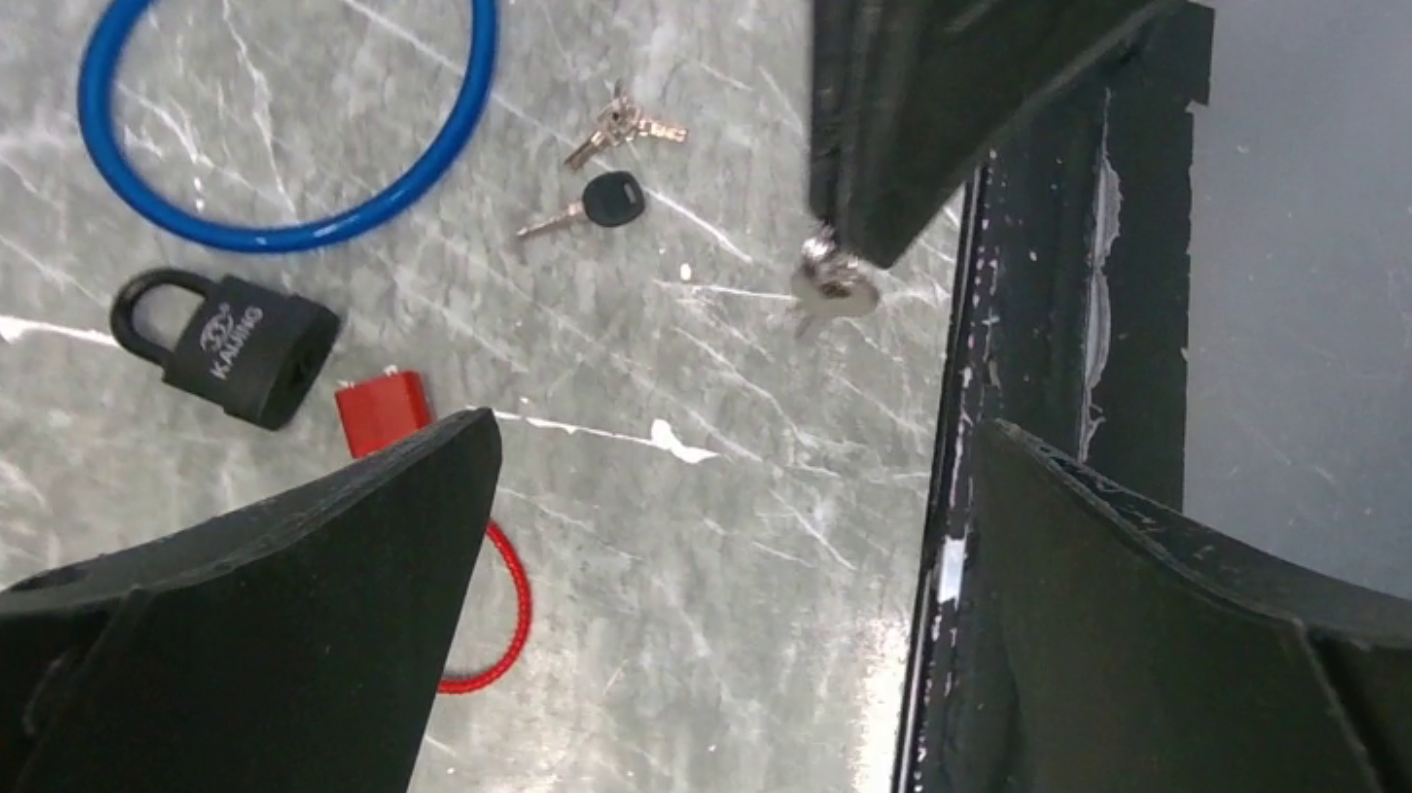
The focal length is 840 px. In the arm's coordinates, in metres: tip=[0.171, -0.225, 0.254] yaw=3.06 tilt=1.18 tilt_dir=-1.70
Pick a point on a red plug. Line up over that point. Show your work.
Red plug: at (382, 403)
Going straight down, the gripper lands at: (691, 527)
Gap right in the picture ≈ -0.134 m
Gap up in the picture ≈ 0.046 m
Picture right, in the arm's axes = (cos(yaw), sin(yaw)) = (cos(3.06), sin(3.06)) = (-0.997, 0.082)
Picture up, in the arm's axes = (-sin(yaw), cos(yaw)) = (-0.082, -0.997)
Move = gap right * picture right + gap up * picture up = -0.134 * (-0.997, 0.082) + 0.046 * (-0.082, -0.997) = (0.130, -0.057) m
Goal = tip + move = (0.171, -0.225) + (0.130, -0.057) = (0.301, -0.282) m
Length of the move = sqrt(0.130^2 + (-0.057)^2) = 0.142 m
Lined up before the move (within 0.02 m)? 0.142 >= 0.02, so no
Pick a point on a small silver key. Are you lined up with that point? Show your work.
Small silver key: at (621, 121)
Going straight down, the gripper lands at: (691, 527)
Gap right in the picture ≈ -0.043 m
Gap up in the picture ≈ 0.197 m
Picture right, in the arm's axes = (cos(yaw), sin(yaw)) = (cos(3.06), sin(3.06)) = (-0.997, 0.082)
Picture up, in the arm's axes = (-sin(yaw), cos(yaw)) = (-0.082, -0.997)
Move = gap right * picture right + gap up * picture up = -0.043 * (-0.997, 0.082) + 0.197 * (-0.082, -0.997) = (0.027, -0.200) m
Goal = tip + move = (0.171, -0.225) + (0.027, -0.200) = (0.198, -0.425) m
Length of the move = sqrt(0.027^2 + (-0.200)^2) = 0.202 m
Lined up (within 0.02 m)? 0.202 >= 0.02, so no
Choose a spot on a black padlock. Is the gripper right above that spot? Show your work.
Black padlock: at (244, 360)
Going straight down, the gripper lands at: (691, 527)
Gap right in the picture ≈ -0.190 m
Gap up in the picture ≈ 0.061 m
Picture right, in the arm's axes = (cos(yaw), sin(yaw)) = (cos(3.06), sin(3.06)) = (-0.997, 0.082)
Picture up, in the arm's axes = (-sin(yaw), cos(yaw)) = (-0.082, -0.997)
Move = gap right * picture right + gap up * picture up = -0.190 * (-0.997, 0.082) + 0.061 * (-0.082, -0.997) = (0.184, -0.076) m
Goal = tip + move = (0.171, -0.225) + (0.184, -0.076) = (0.355, -0.301) m
Length of the move = sqrt(0.184^2 + (-0.076)^2) = 0.199 m
Lined up (within 0.02 m)? 0.199 >= 0.02, so no
